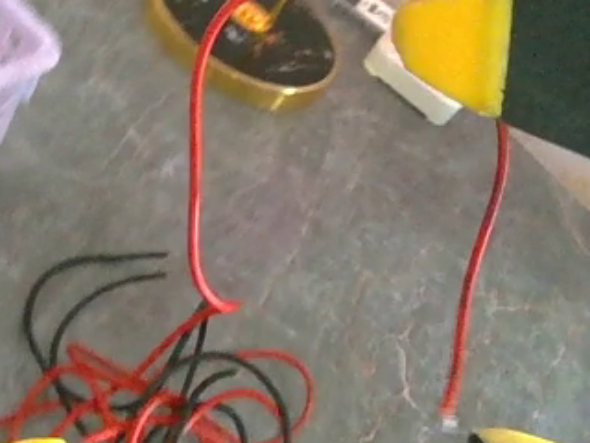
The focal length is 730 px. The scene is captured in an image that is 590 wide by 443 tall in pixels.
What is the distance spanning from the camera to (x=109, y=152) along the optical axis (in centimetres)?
41.3

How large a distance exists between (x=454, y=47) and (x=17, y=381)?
0.231m

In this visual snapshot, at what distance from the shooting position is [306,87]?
519 millimetres

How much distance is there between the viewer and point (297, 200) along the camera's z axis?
473mm

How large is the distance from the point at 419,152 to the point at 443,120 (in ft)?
0.173

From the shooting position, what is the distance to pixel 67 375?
32.1cm

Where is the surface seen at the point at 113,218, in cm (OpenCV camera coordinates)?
(-9.8, -0.2, 38.6)

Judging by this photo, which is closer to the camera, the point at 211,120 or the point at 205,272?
the point at 205,272

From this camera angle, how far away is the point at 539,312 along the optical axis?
533 mm

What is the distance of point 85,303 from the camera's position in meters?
0.346

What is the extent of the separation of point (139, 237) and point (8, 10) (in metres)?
0.133

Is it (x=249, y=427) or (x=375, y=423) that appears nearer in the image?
(x=249, y=427)

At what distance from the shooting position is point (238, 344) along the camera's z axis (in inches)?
14.97

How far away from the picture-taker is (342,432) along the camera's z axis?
0.381m

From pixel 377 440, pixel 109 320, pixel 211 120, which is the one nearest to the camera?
pixel 109 320

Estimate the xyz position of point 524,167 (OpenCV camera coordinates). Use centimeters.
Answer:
(20.4, -4.9, 65.6)

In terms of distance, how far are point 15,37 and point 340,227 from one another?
0.236 metres

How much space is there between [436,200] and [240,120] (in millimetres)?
165

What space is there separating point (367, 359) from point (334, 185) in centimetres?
13.2

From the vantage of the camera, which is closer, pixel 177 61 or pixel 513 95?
pixel 513 95

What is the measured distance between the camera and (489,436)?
8.8cm

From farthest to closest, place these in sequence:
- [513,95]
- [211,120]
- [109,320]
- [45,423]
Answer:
[211,120], [109,320], [45,423], [513,95]

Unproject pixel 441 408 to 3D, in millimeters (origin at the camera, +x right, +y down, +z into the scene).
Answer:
(84, 107, 425)
